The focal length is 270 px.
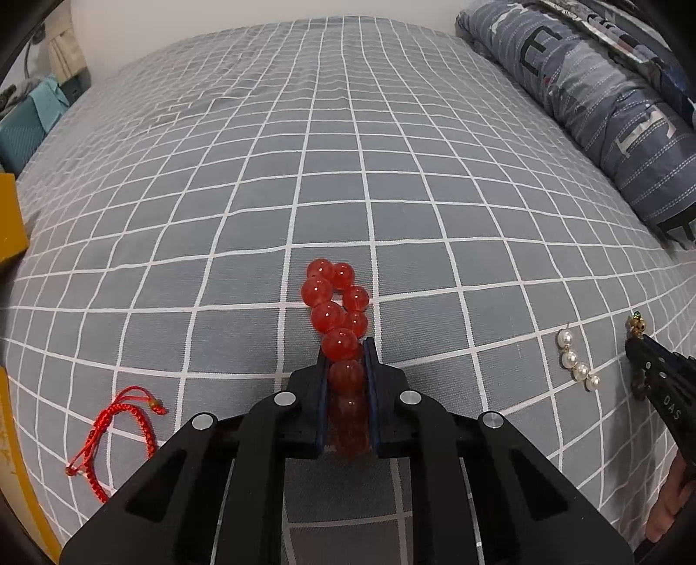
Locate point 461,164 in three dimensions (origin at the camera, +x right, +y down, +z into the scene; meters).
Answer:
(0.111, -0.117, 0.223)

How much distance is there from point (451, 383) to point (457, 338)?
25 millimetres

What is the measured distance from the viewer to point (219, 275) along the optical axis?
0.14 m

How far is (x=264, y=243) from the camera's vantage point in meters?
0.16

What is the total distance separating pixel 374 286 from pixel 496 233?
0.11 m

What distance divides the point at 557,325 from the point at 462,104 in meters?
0.38

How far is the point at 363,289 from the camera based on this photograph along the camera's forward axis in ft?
0.44

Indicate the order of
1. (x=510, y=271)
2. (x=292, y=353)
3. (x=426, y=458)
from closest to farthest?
(x=426, y=458), (x=292, y=353), (x=510, y=271)

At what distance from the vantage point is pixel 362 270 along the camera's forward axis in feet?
0.49

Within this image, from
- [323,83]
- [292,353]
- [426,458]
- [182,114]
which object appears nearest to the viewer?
[426,458]

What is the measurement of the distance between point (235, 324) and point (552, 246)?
239 millimetres

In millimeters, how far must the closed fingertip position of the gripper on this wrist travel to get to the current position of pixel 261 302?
52

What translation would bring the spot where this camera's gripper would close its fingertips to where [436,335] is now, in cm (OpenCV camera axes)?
(4.7, -0.9, 0.1)

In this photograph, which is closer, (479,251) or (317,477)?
(317,477)

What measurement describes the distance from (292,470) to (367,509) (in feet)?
0.12

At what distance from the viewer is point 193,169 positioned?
20.2 cm

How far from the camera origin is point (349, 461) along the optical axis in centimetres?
9.8

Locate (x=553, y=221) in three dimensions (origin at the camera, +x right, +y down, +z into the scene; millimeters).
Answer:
(194, -61, 191)

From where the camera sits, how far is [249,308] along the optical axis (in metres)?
0.13

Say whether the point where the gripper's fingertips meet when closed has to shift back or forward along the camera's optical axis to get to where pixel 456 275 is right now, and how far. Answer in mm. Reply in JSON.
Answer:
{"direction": "forward", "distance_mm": 21}

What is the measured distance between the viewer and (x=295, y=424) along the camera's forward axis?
67 millimetres

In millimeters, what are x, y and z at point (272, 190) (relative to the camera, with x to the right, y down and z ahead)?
(-55, -71, 185)

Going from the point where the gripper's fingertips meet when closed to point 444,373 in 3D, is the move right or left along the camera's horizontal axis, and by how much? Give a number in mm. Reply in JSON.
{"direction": "right", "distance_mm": 49}

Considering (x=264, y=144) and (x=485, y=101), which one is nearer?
(x=264, y=144)

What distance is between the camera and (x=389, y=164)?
0.690 ft

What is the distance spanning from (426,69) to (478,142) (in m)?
0.33

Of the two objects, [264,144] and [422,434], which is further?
[264,144]
